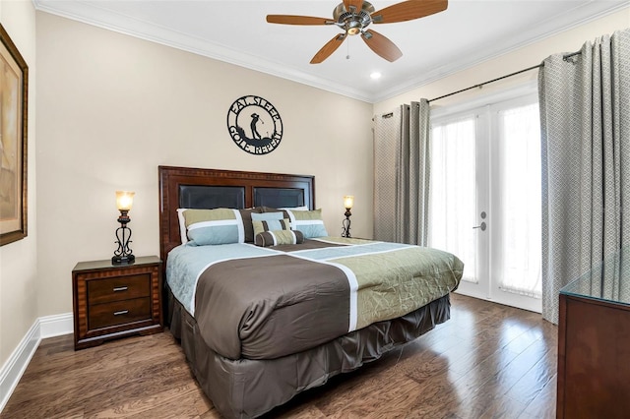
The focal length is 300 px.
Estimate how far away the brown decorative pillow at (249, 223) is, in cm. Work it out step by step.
Edges: (246, 208), (252, 243)
Real size ≈ 36.7 cm
Apparent size = sqrt((252 - 246)^2 + (243 - 208)^2) = 36 px
Depth = focal length * real size / apparent size = 300 * 36.7 / 36 = 305.8 cm
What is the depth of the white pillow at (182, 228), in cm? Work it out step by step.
Edges: (181, 208), (182, 244)
Real size ≈ 37.7 cm
Apparent size = sqrt((182 - 181)^2 + (244 - 208)^2) = 36 px
Depth = focal length * real size / apparent size = 300 * 37.7 / 36 = 314.2 cm
